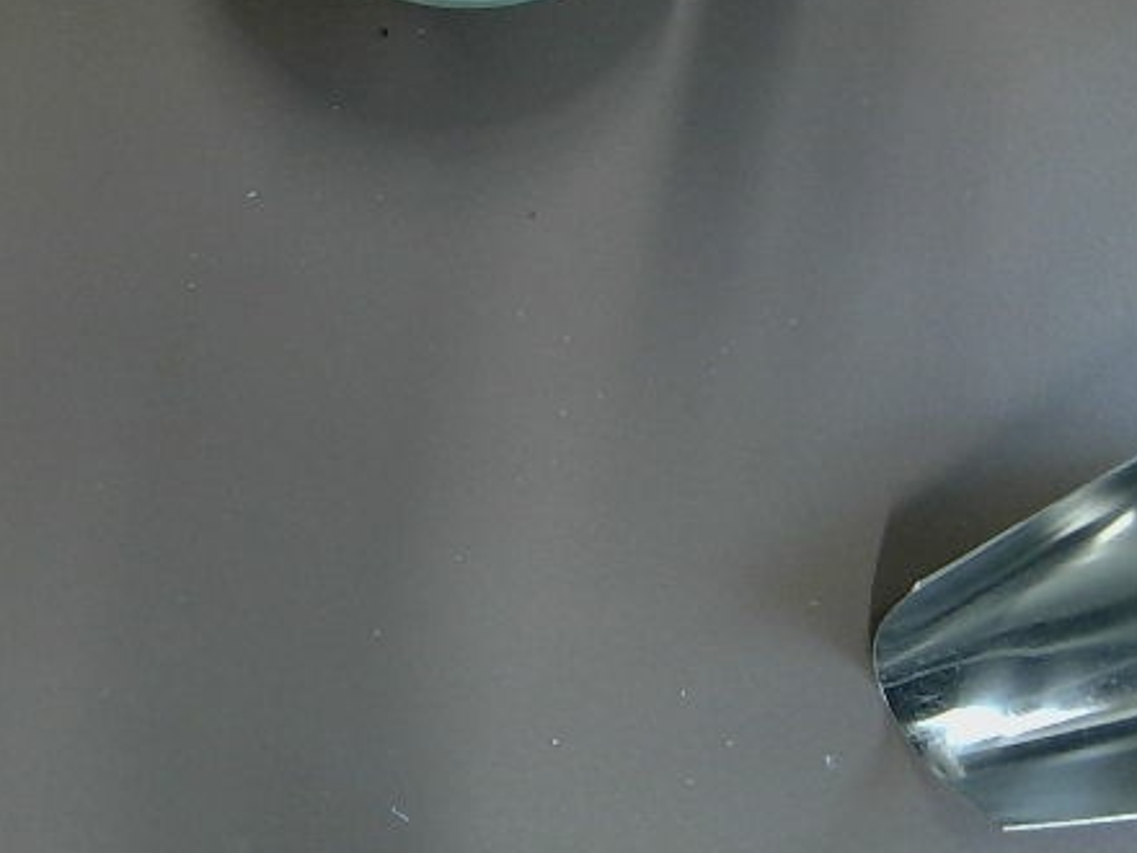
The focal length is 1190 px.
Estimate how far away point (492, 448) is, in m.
0.34
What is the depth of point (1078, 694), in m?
0.32
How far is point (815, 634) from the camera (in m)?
0.34
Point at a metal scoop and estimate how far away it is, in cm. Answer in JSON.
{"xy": [1112, 650], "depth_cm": 31.8}
